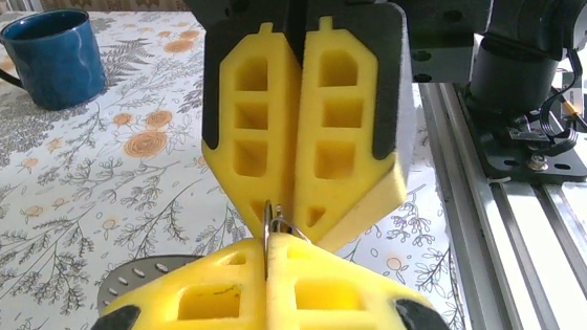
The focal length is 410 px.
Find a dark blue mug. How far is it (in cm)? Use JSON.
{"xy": [51, 48], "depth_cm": 40.0}
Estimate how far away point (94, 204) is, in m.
0.32
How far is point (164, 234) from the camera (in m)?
0.29
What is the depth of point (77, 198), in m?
0.33
